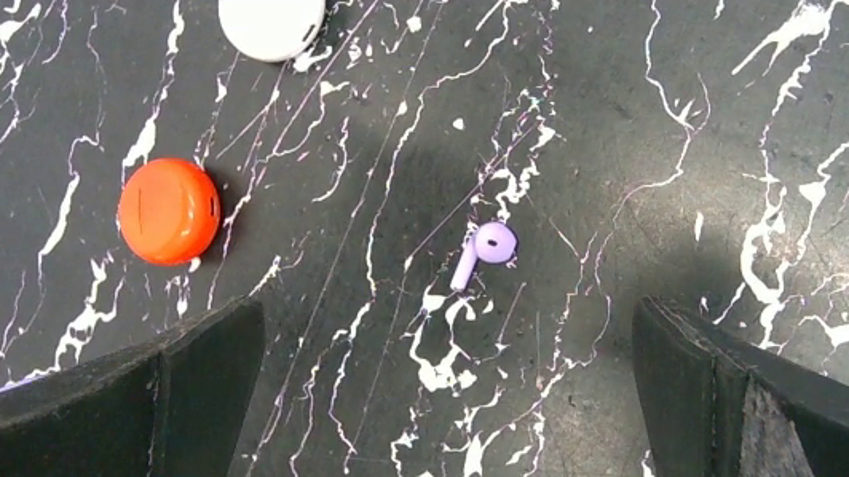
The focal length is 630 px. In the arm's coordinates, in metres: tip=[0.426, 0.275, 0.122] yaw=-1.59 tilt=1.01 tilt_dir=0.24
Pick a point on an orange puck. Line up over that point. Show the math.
Orange puck: pixel (168, 211)
Where the gripper would land: (549, 300)
Gap right in the picture ≈ -0.168 m
Gap up in the picture ≈ 0.038 m
Picture right, in the arm's axes = (cos(yaw), sin(yaw)) = (cos(-1.59), sin(-1.59)) = (-0.019, -1.000)
Picture up, in the arm's axes = (-sin(yaw), cos(yaw)) = (1.000, -0.019)
Move = gap right × picture right + gap up × picture up = -0.168 × (-0.019, -1.000) + 0.038 × (1.000, -0.019) = (0.041, 0.167) m
New position = tip + move = (0.426, 0.275) + (0.041, 0.167) = (0.467, 0.442) m
Length of the move = √(0.041² + 0.167²) = 0.172 m
Lined up already (within 0.02 m)? 0.172 ≥ 0.02, so no
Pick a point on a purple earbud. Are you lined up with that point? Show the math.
Purple earbud: pixel (495, 243)
Where the gripper would land: (549, 300)
Gap right in the picture ≈ -0.018 m
Gap up in the picture ≈ 0.022 m
Picture right, in the arm's axes = (cos(yaw), sin(yaw)) = (cos(-1.59), sin(-1.59)) = (-0.019, -1.000)
Picture up, in the arm's axes = (-sin(yaw), cos(yaw)) = (1.000, -0.019)
Move = gap right × picture right + gap up × picture up = -0.018 × (-0.019, -1.000) + 0.022 × (1.000, -0.019) = (0.022, 0.018) m
New position = tip + move = (0.426, 0.275) + (0.022, 0.018) = (0.448, 0.293) m
Length of the move = √(0.022² + 0.018²) = 0.028 m
Lined up (within 0.02 m)? 0.028 ≥ 0.02, so no
